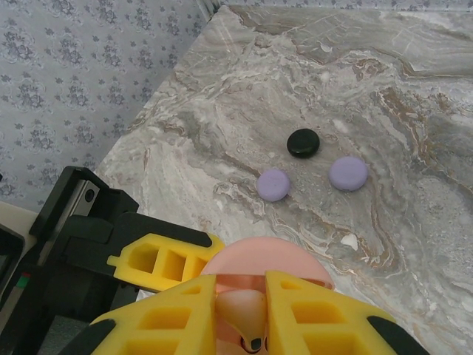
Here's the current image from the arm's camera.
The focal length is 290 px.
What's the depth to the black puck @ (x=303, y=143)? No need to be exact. It's roughly 43cm from the lens.
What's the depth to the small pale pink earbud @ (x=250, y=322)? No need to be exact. It's roughly 9cm from the lens.
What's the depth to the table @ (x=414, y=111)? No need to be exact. It's roughly 41cm from the lens.
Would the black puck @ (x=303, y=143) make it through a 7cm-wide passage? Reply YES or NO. YES.
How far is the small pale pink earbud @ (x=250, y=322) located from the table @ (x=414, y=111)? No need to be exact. They're about 43cm apart.
